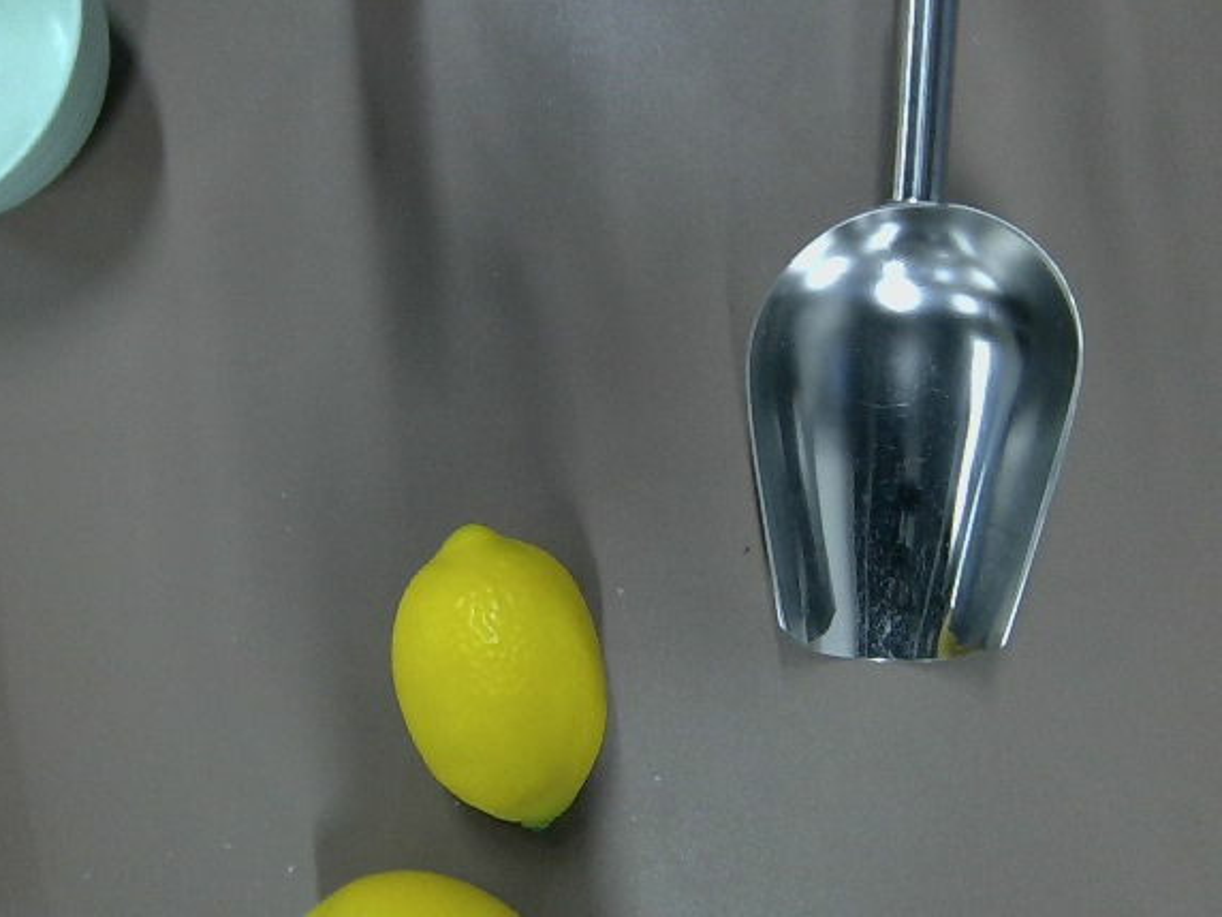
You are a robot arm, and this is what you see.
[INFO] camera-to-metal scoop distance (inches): 12.0
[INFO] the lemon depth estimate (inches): 11.2
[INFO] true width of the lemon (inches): 2.8
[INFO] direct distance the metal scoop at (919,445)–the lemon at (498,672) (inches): 5.8
